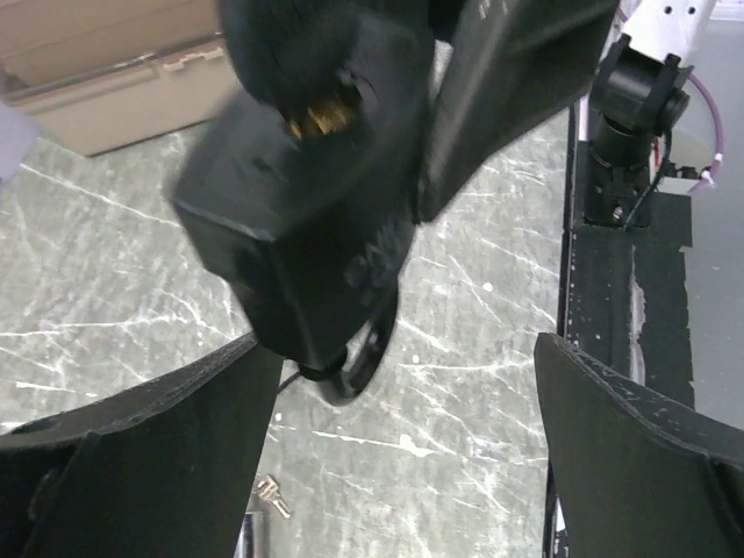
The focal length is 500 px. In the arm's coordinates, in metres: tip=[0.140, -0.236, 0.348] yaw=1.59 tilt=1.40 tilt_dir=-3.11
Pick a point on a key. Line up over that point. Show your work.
Key: at (267, 488)
Spot straight below the gripper: (408, 341)
Offset right in the image ≈ -0.170 m
Offset up in the image ≈ -0.003 m
Image right, in the arm's axes = (cos(yaw), sin(yaw)) = (cos(1.59), sin(1.59)) = (-0.019, 1.000)
Image up, in the arm's axes = (-sin(yaw), cos(yaw)) = (-1.000, -0.019)
Move = offset right × image right + offset up × image up = -0.170 × (-0.019, 1.000) + (-0.003) × (-1.000, -0.019) = (0.006, -0.170) m
Target = tip + move = (0.140, -0.236) + (0.006, -0.170) = (0.146, -0.406) m
Length of the move = √(0.006² + (-0.170)²) = 0.170 m
Already lined up (within 0.02 m)? 0.170 ≥ 0.02, so no
